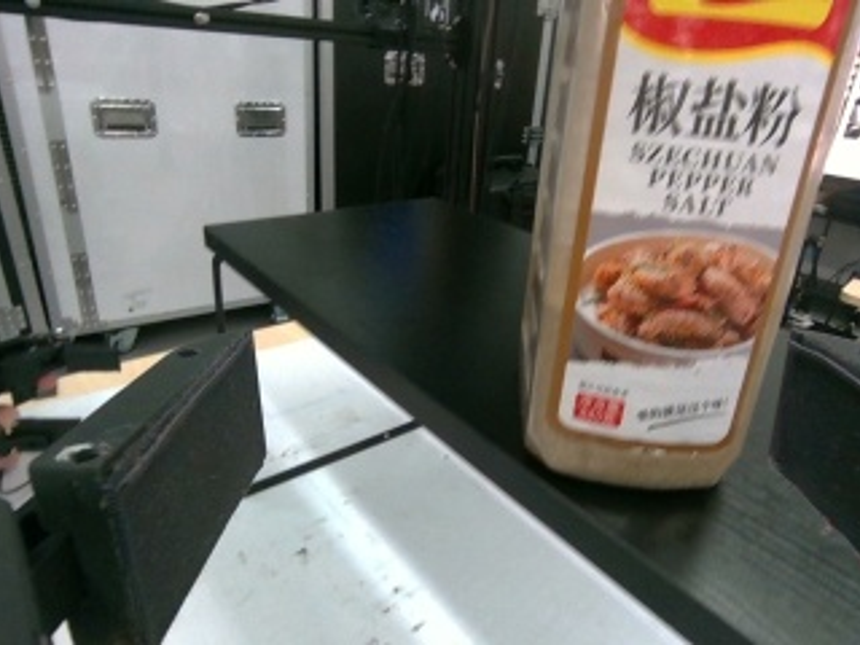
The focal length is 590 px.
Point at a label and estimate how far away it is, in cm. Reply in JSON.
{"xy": [713, 90], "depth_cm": 14.1}
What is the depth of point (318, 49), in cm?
188.4
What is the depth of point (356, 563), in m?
0.413
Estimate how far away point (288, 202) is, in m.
2.029
